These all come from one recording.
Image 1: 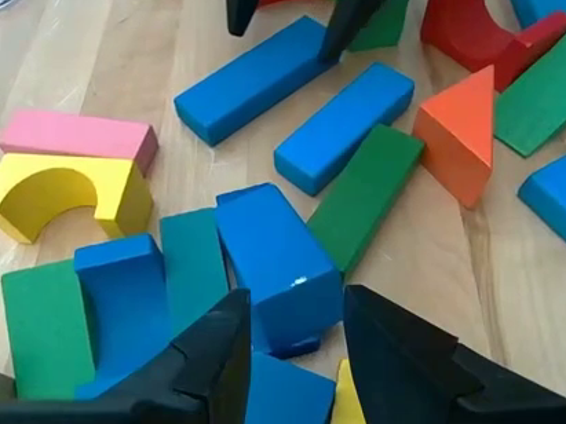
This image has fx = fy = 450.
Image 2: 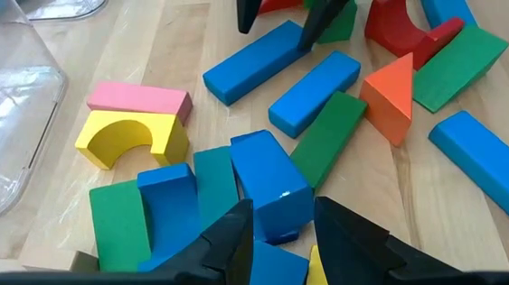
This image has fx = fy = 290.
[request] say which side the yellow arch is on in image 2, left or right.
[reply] Left.
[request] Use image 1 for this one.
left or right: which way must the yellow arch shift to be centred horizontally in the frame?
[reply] Right.
